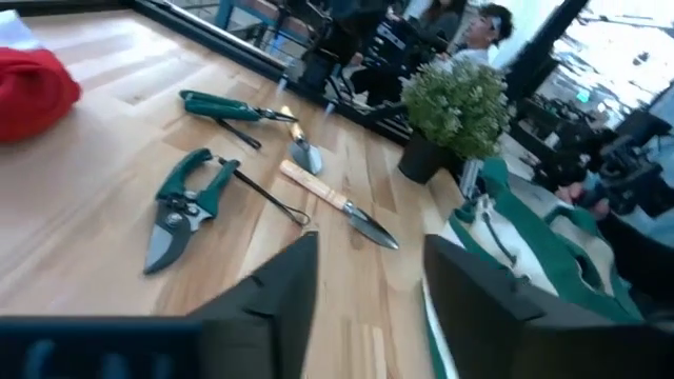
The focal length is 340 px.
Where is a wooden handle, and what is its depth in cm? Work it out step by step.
Position in the image: (310, 182)
Endpoints: (281, 163), (344, 205)
Span in pixels = sqrt((344 - 281)^2 + (205 - 163)^2) = 76 px
Actual span: about 9.5 cm
Depth = focal length * actual span / span in pixels = 340 * 9.5 / 76 = 42.5 cm
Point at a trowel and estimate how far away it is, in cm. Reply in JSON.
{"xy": [305, 154], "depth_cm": 48.9}
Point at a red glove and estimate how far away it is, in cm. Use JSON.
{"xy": [40, 90], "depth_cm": 23.7}
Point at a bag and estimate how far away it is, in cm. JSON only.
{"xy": [541, 242], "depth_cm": 23.4}
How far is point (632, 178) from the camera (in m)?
0.56
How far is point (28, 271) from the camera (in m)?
0.20
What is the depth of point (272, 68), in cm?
70.1
